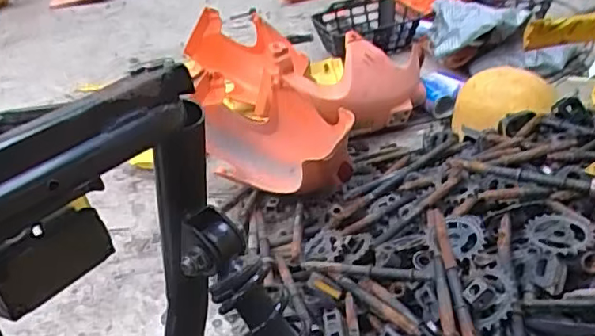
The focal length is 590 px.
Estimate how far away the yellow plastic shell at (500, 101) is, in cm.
136.8
